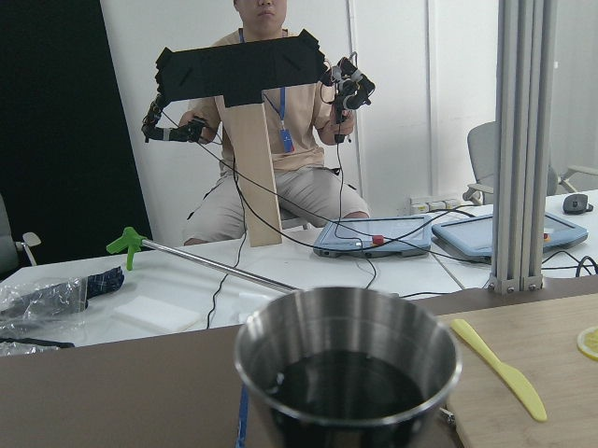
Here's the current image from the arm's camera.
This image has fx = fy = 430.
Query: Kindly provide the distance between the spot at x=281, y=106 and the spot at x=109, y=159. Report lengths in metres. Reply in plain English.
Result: A string stretched from the spot at x=281, y=106 to the spot at x=109, y=159 would measure 1.16 meters.
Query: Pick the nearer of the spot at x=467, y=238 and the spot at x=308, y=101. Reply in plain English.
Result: Of the spot at x=467, y=238 and the spot at x=308, y=101, the camera is closer to the spot at x=467, y=238.
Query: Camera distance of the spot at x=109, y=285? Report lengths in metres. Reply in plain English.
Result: The depth at the spot at x=109, y=285 is 1.07 meters.
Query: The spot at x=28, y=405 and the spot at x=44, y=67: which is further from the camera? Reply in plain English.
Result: In terms of distance to the camera, between the spot at x=28, y=405 and the spot at x=44, y=67 the larger belongs to the spot at x=44, y=67.
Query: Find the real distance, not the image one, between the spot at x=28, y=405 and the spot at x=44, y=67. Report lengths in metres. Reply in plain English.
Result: From the spot at x=28, y=405 to the spot at x=44, y=67 it is 2.12 meters.
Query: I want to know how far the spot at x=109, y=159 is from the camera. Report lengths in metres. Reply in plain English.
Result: The distance between the lens and the spot at x=109, y=159 is 2.31 meters.
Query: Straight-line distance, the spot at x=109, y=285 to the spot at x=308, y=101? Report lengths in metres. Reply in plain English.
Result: Straight-line distance, the spot at x=109, y=285 to the spot at x=308, y=101: 0.98 meters.
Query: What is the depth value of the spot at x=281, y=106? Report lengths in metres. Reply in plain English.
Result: The spot at x=281, y=106 sits 1.64 meters from the camera.
